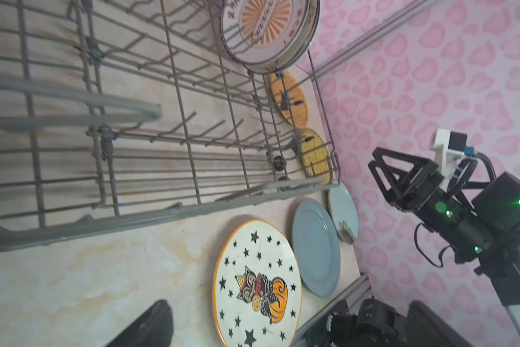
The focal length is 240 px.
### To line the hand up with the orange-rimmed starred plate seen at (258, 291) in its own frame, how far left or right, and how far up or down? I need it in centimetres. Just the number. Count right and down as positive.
(-4.6, 27.9)

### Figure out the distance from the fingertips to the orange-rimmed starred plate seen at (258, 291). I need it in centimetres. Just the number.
37.2

